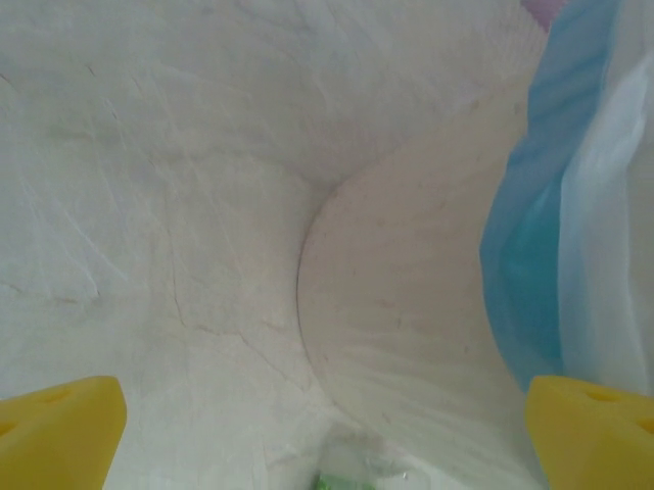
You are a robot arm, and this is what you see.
pixel (x=598, y=197) camera range	0.102m
depth to pixel (x=161, y=227)	0.235m
depth reading for pixel (x=293, y=395)	0.262m
farther-by pixel (x=364, y=409) vs pixel (x=567, y=384)	0.145m
depth to pixel (x=143, y=412)	0.217m
depth at pixel (x=151, y=105)	0.240m
estimated 3D distance, pixel (x=293, y=395) to pixel (x=364, y=409)	0.054m
